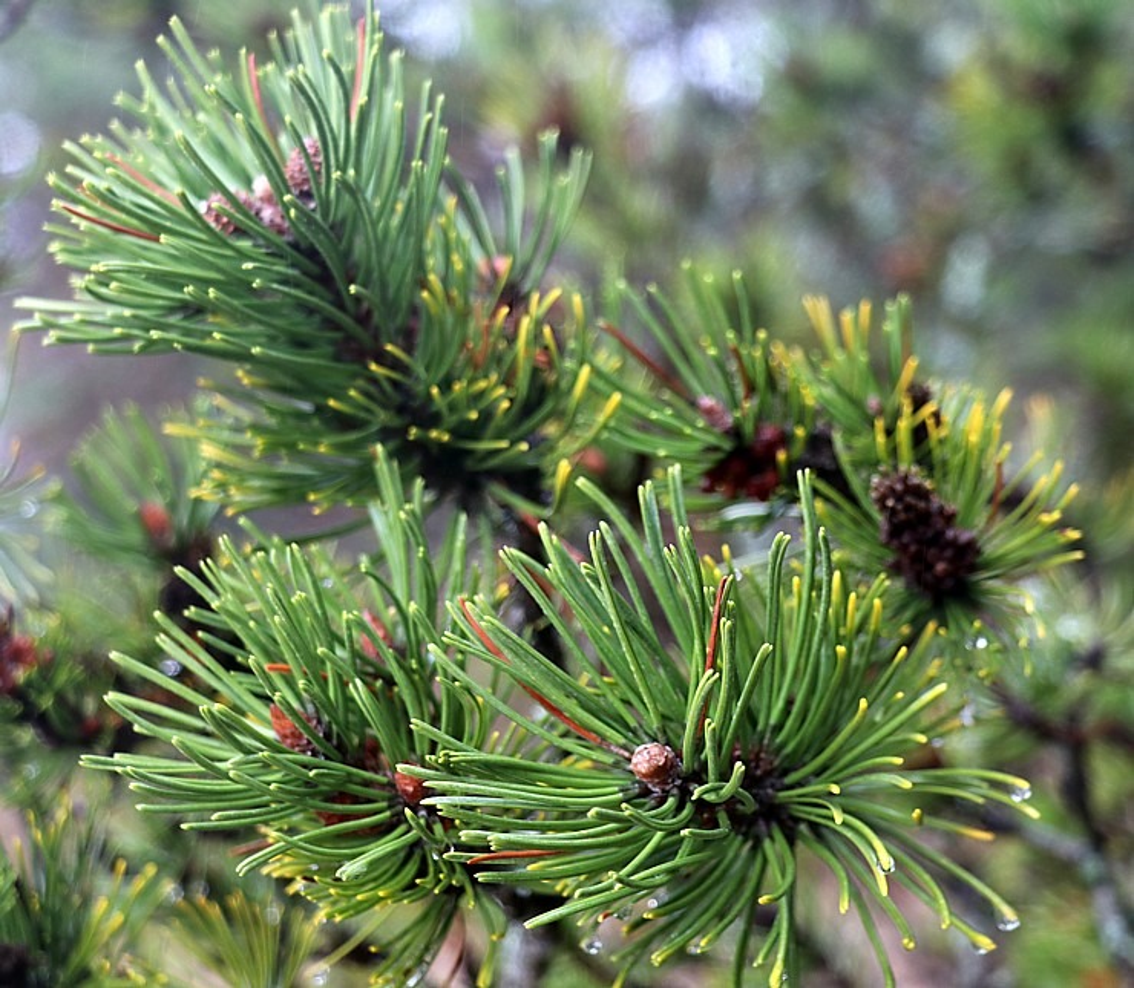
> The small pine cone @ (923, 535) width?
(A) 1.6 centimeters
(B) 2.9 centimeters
A
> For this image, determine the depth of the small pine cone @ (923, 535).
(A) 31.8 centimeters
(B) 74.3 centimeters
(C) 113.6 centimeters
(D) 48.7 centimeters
A
